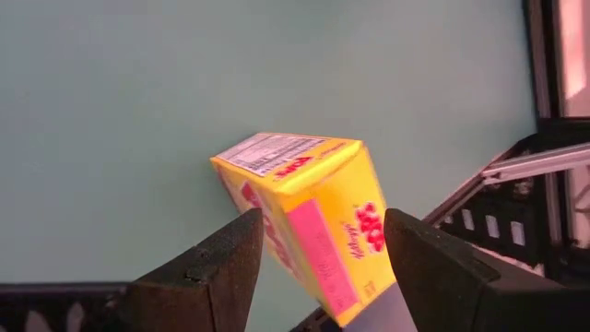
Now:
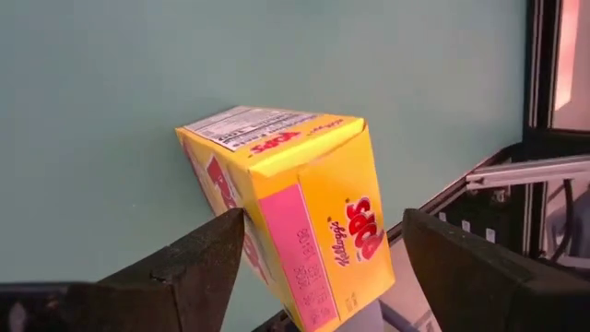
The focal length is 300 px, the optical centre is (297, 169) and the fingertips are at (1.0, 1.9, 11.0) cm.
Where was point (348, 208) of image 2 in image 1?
[356, 212]
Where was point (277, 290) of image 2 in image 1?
[308, 283]
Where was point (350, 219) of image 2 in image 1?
[360, 221]
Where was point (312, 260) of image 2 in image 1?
[332, 256]
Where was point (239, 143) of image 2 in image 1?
[265, 170]
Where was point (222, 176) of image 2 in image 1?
[254, 196]
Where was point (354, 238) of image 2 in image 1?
[365, 235]
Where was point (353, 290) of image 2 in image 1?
[370, 278]
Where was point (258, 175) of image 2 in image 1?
[282, 195]
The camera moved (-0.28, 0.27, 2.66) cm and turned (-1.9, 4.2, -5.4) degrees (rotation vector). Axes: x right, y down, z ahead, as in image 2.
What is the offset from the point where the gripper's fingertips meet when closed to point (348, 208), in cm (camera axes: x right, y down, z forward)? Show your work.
Match in image 1: (356, 212)
Lens distortion: small
With the camera's turn undone = (356, 212) rotated by (1.9, -4.2, 5.4) degrees = (330, 206)
Disparity in x = 330 - 348 = -18 px
Pixels from centre = 330 - 297 = 33 px
Depth = (focal length * move right - pixels from centre * move ahead) / disparity = (300 * (-0.28) - 33 * 2.66) / (-18) = (-84 - 87.78) / (-18) = -171.78 / (-18) = 9.5 cm
Right of the camera = (x - centre x) * depth / focal length = (348 - 297) * 9.5 / 300 = 1.6 cm
Down from the camera = (y - centre y) * depth / focal length = (208 - 169) * 9.5 / 300 = 1.2 cm
From the fingertips = (right, down, depth) - fingertips = (1.6, 1.2, 9.5) - (1.0, 1.9, 11.0) = (0.6, -0.7, -1.5) cm
Is that point where the fingertips would close? maybe
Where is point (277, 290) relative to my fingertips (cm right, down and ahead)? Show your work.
Match in image 1: (308, 283)
Lens distortion: small
With the camera's turn undone = (308, 283) rotated by (1.9, -4.2, 5.4) degrees = (276, 271)
Disparity in y = 271 - 290 = -19 px
Pixels from centre = 271 - 169 = 102 px
Depth = (focal length * move down - pixels from centre * move ahead) / disparity = (300 * 0.27 - 102 * 2.66) / (-19) = (81 - 271.32) / (-19) = -190.32 / (-19) = 10.0 cm
Right of the camera = (x - centre x) * depth / focal length = (277 - 297) * 10.0 / 300 = -0.7 cm
Down from the camera = (y - centre y) * depth / focal length = (290 - 169) * 10.0 / 300 = 4.0 cm
From the fingertips = (right, down, depth) - fingertips = (-0.7, 4.0, 10.0) - (1.0, 1.9, 11.0) = (-1.7, 2.1, -1.0) cm
Is that point where the fingertips would close? maybe
